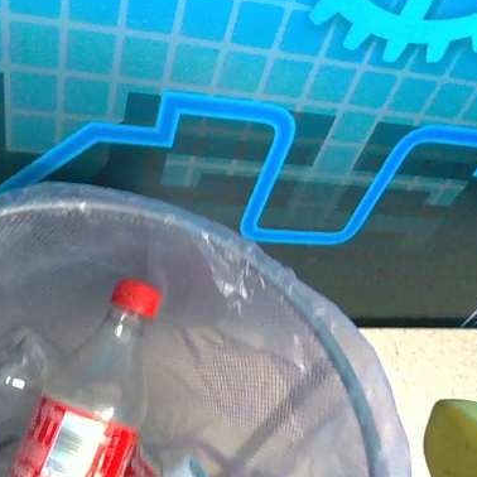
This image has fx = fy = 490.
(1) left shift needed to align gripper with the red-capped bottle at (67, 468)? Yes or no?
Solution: yes
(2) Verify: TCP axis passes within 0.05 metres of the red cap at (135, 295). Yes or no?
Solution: no
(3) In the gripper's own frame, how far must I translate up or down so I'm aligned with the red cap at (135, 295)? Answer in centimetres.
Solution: For the arm to point straight at the red cap at (135, 295), its up/down shift in the gripper's frame is 9.2 centimetres down.
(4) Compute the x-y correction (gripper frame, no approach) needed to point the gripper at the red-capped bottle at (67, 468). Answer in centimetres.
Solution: It's 5.8 centimetres to the left and 14.8 centimetres down in the gripper's frame.
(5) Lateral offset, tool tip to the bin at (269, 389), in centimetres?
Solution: It's 5.4 centimetres to the right.
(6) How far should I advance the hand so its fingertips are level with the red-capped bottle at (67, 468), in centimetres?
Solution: Roughly 10.6 centimetres ahead of the tips.
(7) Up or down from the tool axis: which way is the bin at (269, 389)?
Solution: To aim directly at the bin at (269, 389), the end effector must shift, in its own frame, down.
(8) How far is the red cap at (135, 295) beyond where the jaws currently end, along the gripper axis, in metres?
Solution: The red cap at (135, 295): 0.186 metres.
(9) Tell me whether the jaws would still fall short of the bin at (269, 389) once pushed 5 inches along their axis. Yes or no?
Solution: yes
